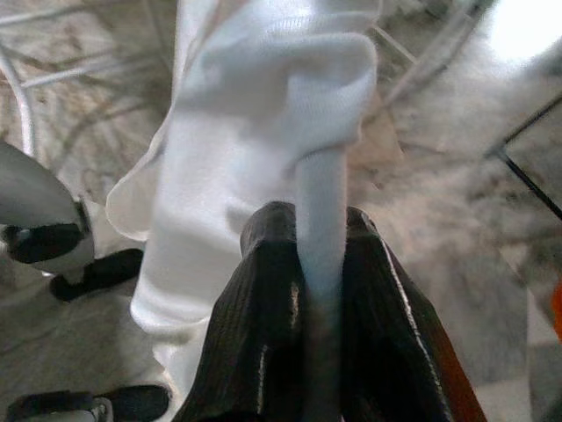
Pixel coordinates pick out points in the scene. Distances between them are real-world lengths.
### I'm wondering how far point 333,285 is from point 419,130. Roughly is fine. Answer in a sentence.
Measured point to point, point 419,130 and point 333,285 are 107 cm apart.

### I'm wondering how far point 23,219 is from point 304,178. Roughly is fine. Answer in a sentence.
Measured point to point, point 304,178 and point 23,219 are 43 cm apart.

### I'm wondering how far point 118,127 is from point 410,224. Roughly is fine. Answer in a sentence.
Measured point to point, point 410,224 and point 118,127 are 78 cm apart.

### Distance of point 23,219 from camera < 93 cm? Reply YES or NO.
YES.

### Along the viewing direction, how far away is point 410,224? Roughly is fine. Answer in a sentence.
From the viewpoint of this photo, point 410,224 is 90 cm away.

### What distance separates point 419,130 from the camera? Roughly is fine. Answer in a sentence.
Point 419,130 appears at a camera distance of 103 cm.

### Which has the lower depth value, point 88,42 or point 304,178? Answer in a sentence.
Depth-wise, of point 88,42 and point 304,178, the nearer is point 304,178.

